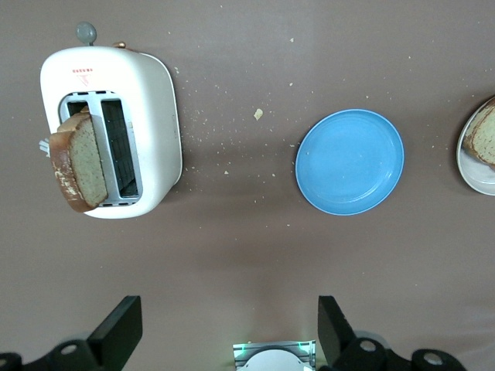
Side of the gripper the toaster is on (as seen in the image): left
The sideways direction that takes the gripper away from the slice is right.
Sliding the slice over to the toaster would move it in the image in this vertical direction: up.
